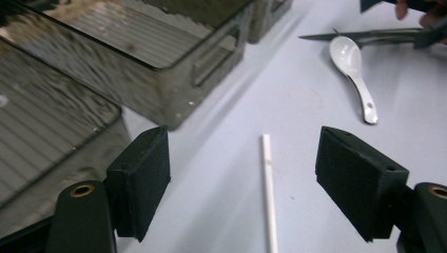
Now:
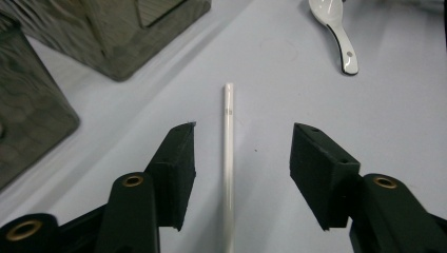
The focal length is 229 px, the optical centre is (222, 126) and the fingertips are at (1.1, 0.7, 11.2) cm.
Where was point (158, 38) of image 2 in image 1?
[203, 92]
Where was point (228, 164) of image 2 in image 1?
[271, 211]
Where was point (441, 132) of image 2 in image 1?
out of view
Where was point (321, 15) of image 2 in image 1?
[341, 65]
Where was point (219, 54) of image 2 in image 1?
[254, 104]
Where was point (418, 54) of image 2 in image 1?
[431, 102]
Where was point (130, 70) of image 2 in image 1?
[180, 120]
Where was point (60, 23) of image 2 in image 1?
[129, 86]
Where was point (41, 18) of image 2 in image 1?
[111, 80]
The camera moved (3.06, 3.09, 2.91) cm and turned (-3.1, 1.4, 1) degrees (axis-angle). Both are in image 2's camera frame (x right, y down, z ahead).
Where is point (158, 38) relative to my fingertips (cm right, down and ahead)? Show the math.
Same point in image 1: (203, 92)
Lens distortion: small
Without the rotation = (203, 92) rotated by (3.1, -1.4, -1) degrees = (196, 80)
Parallax in y = 80 - 38 = 42 px
Pixels from centre = 80 - 126 = -46 px
Depth = (focal length * move down - pixels from centre * move ahead) / parallax = (229 * 3.09 - (-46) * 2.91) / 42 = (707.61 - (-133.86)) / 42 = 841.47 / 42 = 20.0 cm
Right of the camera = (x - centre x) * depth / focal length = (158 - 222) * 20.0 / 229 = -5.6 cm
Down from the camera = (y - centre y) * depth / focal length = (38 - 126) * 20.0 / 229 = -7.7 cm
Offset = (right, down, depth) - fingertips = (-5.6, -7.7, 20.0) - (1.1, 0.7, 11.2) = (-6.7, -8.4, 8.8) cm
Would closing now pinch that exact spot? no
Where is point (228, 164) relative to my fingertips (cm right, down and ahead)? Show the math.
Same point in image 1: (271, 211)
Lens distortion: small
Without the rotation = (271, 211) rotated by (3.1, -1.4, -1) degrees = (266, 196)
Parallax in x = 266 - 228 = 38 px
Pixels from centre = 266 - 222 = 44 px
Depth = (focal length * move right - pixels from centre * move ahead) / parallax = (229 * 3.06 - 44 * 2.91) / 38 = (700.74 - 128.04) / 38 = 572.7 / 38 = 15.1 cm
Right of the camera = (x - centre x) * depth / focal length = (228 - 222) * 15.1 / 229 = 0.4 cm
Down from the camera = (y - centre y) * depth / focal length = (164 - 126) * 15.1 / 229 = 2.5 cm
Offset = (right, down, depth) - fingertips = (0.4, 2.5, 15.1) - (1.1, 0.7, 11.2) = (-0.7, 1.8, 3.9) cm
Would closing now pinch that exact spot? no
